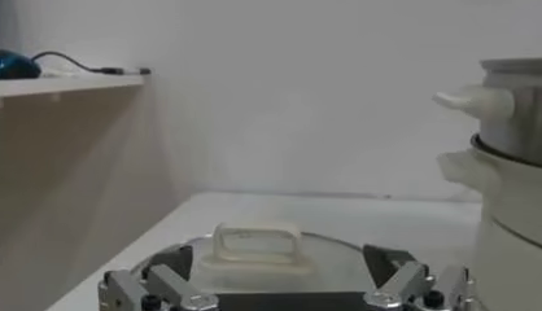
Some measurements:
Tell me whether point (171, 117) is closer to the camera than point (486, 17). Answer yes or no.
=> No.
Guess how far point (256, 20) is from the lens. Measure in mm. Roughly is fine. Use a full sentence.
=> The estimated depth of point (256, 20) from the camera is 710 mm.
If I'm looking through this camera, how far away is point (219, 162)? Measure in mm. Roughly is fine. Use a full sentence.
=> Point (219, 162) has a depth from the camera of 765 mm.
